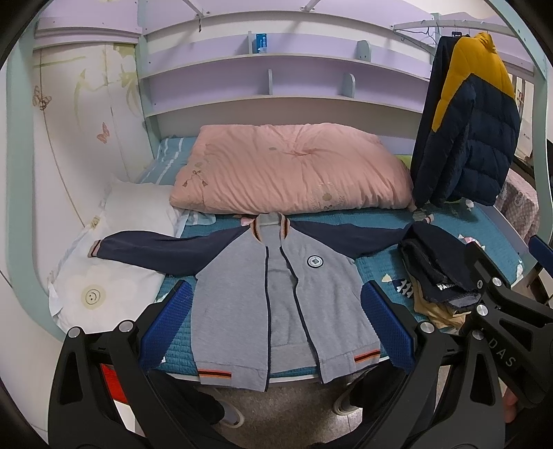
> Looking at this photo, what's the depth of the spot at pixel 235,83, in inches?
Maybe 40.7 in.
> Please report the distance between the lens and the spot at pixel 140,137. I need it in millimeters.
993 mm from the camera.
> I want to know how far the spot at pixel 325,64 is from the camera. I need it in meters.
I'd estimate 0.987 m.
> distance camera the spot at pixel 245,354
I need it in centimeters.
Around 46.9 cm.
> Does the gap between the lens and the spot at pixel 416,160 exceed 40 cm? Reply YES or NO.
YES
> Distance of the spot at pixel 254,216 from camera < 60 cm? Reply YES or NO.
NO
